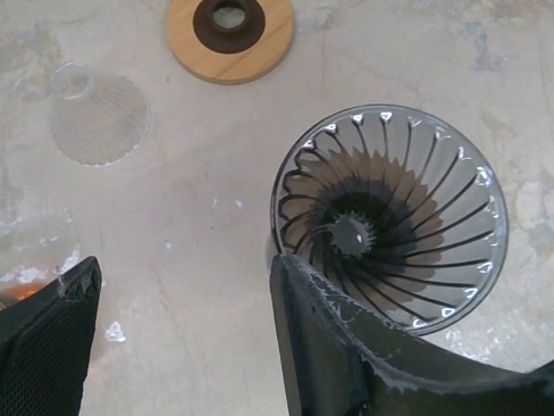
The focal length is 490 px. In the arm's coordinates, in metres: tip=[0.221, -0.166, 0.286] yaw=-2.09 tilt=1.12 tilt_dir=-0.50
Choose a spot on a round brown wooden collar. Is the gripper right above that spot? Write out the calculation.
Round brown wooden collar: pixel (228, 55)
Spot straight below the gripper: (225, 308)
Gap right in the picture ≈ 0.004 m
Gap up in the picture ≈ 0.227 m
Picture right, in the arm's axes = (cos(yaw), sin(yaw)) = (cos(-2.09), sin(-2.09)) = (-0.496, -0.868)
Picture up, in the arm's axes = (-sin(yaw), cos(yaw)) = (0.868, -0.496)
Move = gap right * picture right + gap up * picture up = 0.004 * (-0.496, -0.868) + 0.227 * (0.868, -0.496) = (0.195, -0.116) m
Goal = tip + move = (0.221, -0.166) + (0.195, -0.116) = (0.416, -0.282) m
Length of the move = sqrt(0.195^2 + (-0.116)^2) = 0.227 m
Lined up (within 0.02 m)? 0.227 >= 0.02, so no
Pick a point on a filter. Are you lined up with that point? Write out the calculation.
Filter: pixel (388, 213)
Spot straight below the gripper: (225, 308)
Gap right in the picture ≈ 0.099 m
Gap up in the picture ≈ 0.046 m
Picture right, in the arm's axes = (cos(yaw), sin(yaw)) = (cos(-2.09), sin(-2.09)) = (-0.496, -0.868)
Picture up, in the arm's axes = (-sin(yaw), cos(yaw)) = (0.868, -0.496)
Move = gap right * picture right + gap up * picture up = 0.099 * (-0.496, -0.868) + 0.046 * (0.868, -0.496) = (-0.009, -0.109) m
Goal = tip + move = (0.221, -0.166) + (-0.009, -0.109) = (0.212, -0.275) m
Length of the move = sqrt((-0.009)^2 + (-0.109)^2) = 0.109 m
Lined up (within 0.02 m)? 0.109 >= 0.02, so no
